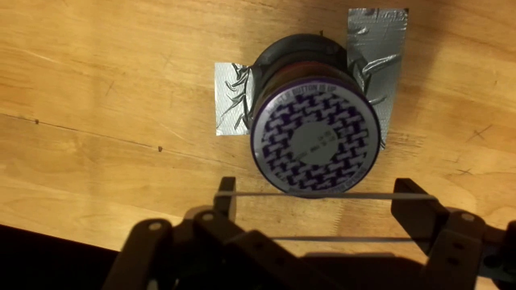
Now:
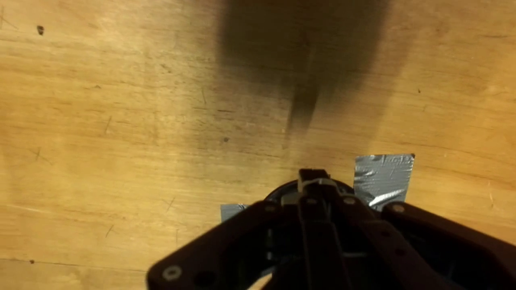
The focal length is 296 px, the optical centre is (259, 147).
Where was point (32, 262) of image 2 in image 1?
[37, 122]
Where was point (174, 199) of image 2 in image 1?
[172, 53]
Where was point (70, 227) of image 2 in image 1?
[75, 82]
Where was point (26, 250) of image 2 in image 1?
[33, 107]
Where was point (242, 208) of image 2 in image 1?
[235, 68]
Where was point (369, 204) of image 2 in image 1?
[362, 70]
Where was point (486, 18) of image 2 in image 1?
out of view
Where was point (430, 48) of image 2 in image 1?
out of view
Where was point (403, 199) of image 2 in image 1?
[398, 67]
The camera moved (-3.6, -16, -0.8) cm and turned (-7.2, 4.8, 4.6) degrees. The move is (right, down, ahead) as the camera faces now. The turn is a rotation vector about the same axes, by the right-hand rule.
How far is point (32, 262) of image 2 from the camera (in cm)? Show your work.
Same point in image 1: (37, 122)
Lens distortion: small
Corrected for the turn = (37, 122) rotated by (7.2, -4.8, -4.6) degrees = (-11, 101)
Disparity in y = 101 − 262 = -161 px
Pixels from centre = 101 − 147 = -46 px
Depth = (focal length × move down − pixels from centre × move ahead) / disparity = (296 × (-16) − (-46) × (-0.8)) / (-161) = (-4736 − 36.8) / (-161) = -4772.8 / (-161) = 29.6 cm
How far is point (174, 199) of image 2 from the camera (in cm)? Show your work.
Same point in image 1: (172, 53)
Lens distortion: small
Corrected for the turn = (172, 53) rotated by (7.2, -4.8, -4.6) degrees = (130, 16)
Disparity in y = 16 − 199 = -183 px
Pixels from centre = 16 − 147 = -131 px
Depth = (focal length × move down − pixels from centre × move ahead) / disparity = (296 × (-16) − (-131) × (-0.8)) / (-183) = (-4736 − 104.8) / (-183) = -4840.8 / (-183) = 26.5 cm
